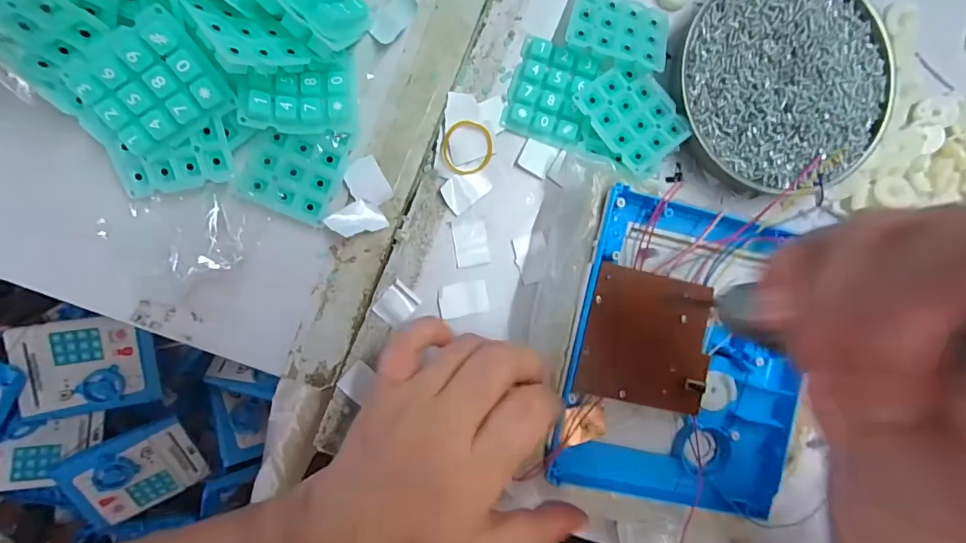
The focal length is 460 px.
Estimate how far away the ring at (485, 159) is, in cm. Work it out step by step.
Endpoints: (466, 120), (466, 175)
Physical size ≈ 3.3 cm
Size in pixels = 175 - 120 = 55 px
Distance from the camera = focal length * physical size / size in pixels = 460 * 3.3 / 55 = 27.6 cm
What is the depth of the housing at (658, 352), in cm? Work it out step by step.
Endpoints: (713, 212), (660, 502)
Physical size ≈ 16.6 cm
Size in pixels = sqrt((713 - 660)^2 + (502 - 212)^2) = 295 px
Distance from the camera = focal length * physical size / size in pixels = 460 * 16.6 / 295 = 25.9 cm
